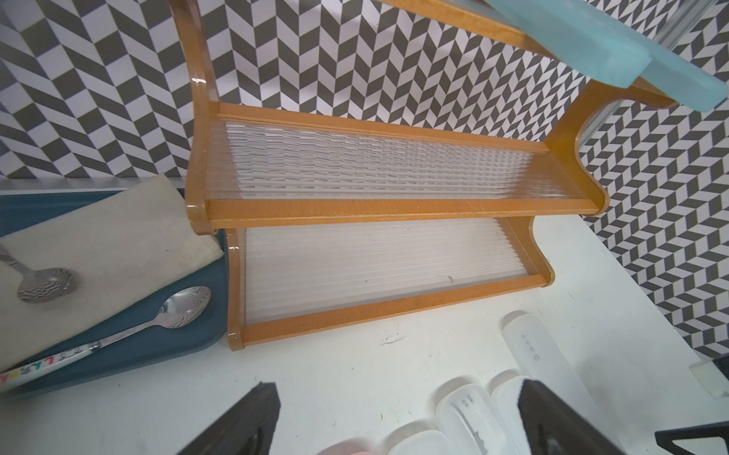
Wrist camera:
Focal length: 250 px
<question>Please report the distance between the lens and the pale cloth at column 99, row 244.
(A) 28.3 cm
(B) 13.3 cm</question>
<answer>(A) 28.3 cm</answer>
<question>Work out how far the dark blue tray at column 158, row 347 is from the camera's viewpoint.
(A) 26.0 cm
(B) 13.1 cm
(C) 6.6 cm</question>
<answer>(A) 26.0 cm</answer>
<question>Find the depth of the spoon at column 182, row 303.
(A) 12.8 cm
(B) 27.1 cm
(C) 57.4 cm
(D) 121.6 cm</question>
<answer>(B) 27.1 cm</answer>
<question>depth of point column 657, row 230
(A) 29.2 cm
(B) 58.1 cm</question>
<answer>(B) 58.1 cm</answer>
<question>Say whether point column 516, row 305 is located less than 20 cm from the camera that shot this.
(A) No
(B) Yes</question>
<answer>(A) No</answer>
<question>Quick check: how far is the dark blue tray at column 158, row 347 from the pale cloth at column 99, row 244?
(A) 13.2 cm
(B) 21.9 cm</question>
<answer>(A) 13.2 cm</answer>
